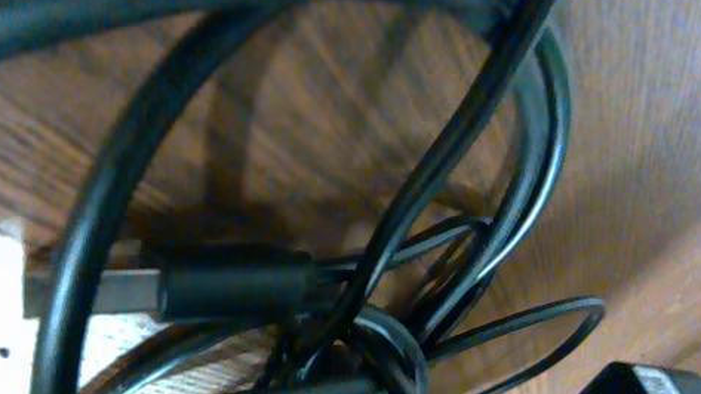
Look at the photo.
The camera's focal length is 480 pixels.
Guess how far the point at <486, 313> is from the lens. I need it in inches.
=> approx. 5.6 in
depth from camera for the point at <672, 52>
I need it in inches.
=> approx. 3.7 in
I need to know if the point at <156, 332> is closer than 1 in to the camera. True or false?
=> false
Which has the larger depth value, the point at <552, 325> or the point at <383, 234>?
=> the point at <552, 325>
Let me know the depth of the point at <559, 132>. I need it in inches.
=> approx. 3.2 in
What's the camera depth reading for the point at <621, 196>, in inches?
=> approx. 5.2 in
